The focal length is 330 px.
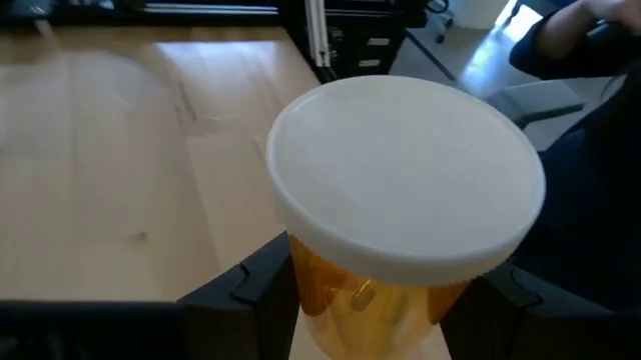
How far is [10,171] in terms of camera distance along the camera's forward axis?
10.13 inches

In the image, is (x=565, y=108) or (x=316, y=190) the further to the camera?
(x=565, y=108)

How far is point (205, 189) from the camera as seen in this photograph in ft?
0.970

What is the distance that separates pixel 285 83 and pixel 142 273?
11.06 inches

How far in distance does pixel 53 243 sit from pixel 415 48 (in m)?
2.298

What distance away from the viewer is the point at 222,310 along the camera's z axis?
0.049 metres

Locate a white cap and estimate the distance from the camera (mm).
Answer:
[406, 185], 60 mm

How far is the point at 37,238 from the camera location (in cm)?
23.4

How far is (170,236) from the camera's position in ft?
0.857

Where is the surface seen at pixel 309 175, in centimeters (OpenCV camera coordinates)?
(-0.2, -0.1, 6.0)

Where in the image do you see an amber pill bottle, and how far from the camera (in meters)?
[371, 294], 0.062 meters

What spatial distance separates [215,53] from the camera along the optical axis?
42.0cm

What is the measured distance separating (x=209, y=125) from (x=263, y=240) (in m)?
0.145

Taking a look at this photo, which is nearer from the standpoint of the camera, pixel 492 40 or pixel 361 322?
pixel 361 322

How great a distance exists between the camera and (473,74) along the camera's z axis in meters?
2.082

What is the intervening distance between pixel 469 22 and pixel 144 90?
279.9 centimetres

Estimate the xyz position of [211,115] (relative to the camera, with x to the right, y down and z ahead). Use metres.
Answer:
(-0.122, -0.074, 0.353)

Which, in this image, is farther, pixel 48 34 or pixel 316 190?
pixel 48 34

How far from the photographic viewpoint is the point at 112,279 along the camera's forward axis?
0.231 m
